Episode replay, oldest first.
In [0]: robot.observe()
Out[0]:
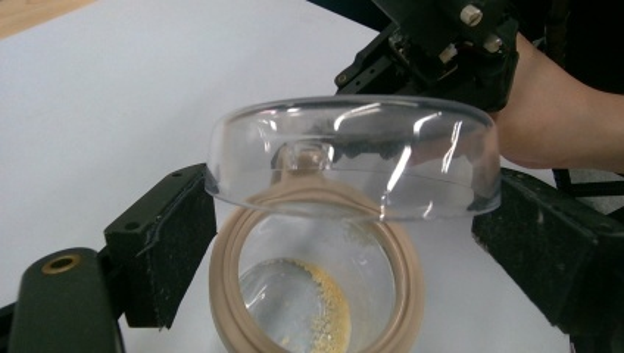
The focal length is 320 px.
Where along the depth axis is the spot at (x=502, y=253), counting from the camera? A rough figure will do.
3 in
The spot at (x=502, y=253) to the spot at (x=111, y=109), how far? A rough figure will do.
11 in
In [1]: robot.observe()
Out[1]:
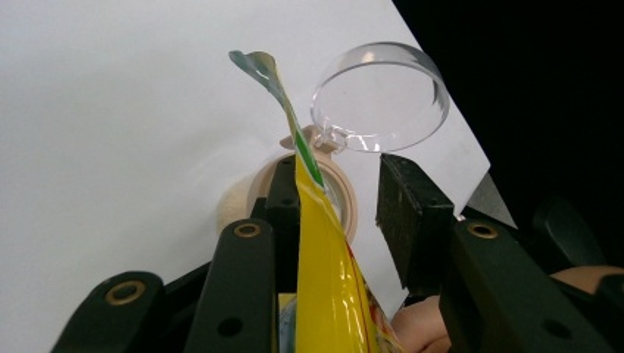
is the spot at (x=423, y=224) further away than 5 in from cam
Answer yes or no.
No
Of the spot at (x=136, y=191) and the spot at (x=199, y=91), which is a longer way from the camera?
The spot at (x=199, y=91)
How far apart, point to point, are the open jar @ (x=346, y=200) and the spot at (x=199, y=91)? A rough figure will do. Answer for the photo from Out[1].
7 in
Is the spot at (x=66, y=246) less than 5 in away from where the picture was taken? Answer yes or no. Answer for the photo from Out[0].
No
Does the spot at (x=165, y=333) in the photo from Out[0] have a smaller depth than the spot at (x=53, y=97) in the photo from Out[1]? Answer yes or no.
Yes
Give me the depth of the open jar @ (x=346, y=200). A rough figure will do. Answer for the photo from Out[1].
9 in
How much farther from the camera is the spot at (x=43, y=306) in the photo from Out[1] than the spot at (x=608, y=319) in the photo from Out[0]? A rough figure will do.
5 in
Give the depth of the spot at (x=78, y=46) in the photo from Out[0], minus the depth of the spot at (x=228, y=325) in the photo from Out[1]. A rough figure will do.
9 in
